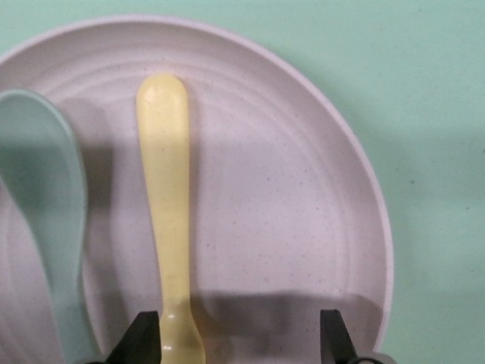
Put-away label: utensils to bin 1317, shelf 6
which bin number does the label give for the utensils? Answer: The label says bin 1317.
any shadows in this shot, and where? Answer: Yes, soft shadows fall across the plate, including a darker one near the bottom by the gripper.
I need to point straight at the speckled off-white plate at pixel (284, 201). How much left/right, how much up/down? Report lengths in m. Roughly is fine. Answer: Right by 0.02m and up by 0.05m.
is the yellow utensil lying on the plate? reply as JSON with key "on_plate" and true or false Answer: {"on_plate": true}
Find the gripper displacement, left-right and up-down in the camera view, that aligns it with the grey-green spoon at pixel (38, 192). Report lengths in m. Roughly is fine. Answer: Left by 0.08m and up by 0.06m.
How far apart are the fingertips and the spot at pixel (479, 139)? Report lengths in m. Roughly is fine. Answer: 0.13m.
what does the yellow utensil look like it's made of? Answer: It looks like smooth, slightly glossy plastic.
